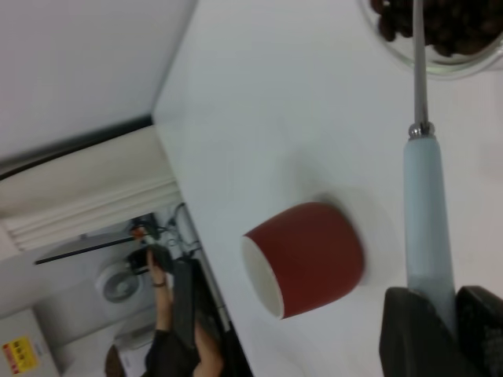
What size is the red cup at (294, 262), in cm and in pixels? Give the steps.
True size: about 10.7 cm
Edge pixels: (252, 284), (354, 233)
Size in pixels = sqrt((354 - 252)^2 + (284 - 233)^2) = 114 px
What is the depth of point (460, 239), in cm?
30.5
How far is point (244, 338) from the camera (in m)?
0.924
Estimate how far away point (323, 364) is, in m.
0.598
